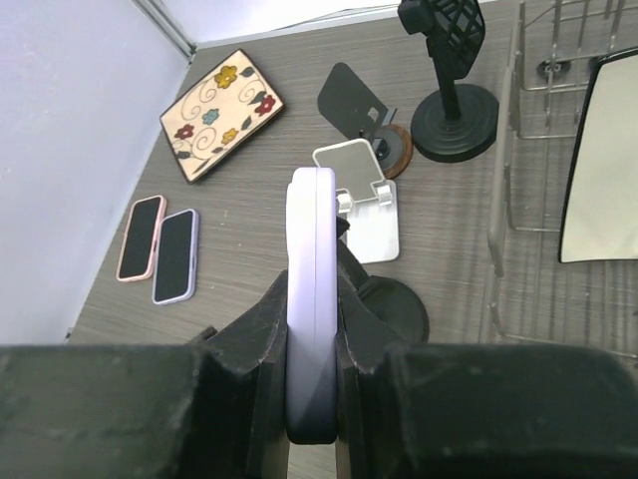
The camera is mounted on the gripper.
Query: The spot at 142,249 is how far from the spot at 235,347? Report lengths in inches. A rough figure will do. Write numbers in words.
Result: Twenty-five inches
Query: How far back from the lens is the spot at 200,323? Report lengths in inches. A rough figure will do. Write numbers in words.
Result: Twenty-two inches
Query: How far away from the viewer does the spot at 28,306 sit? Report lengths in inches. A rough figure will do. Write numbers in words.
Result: Twenty-six inches
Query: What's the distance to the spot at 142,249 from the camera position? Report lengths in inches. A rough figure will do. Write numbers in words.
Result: Twenty-five inches
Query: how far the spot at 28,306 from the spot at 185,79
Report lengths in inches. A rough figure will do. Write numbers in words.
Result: Twenty inches
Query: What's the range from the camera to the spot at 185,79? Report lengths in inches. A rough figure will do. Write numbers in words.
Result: Thirty-two inches
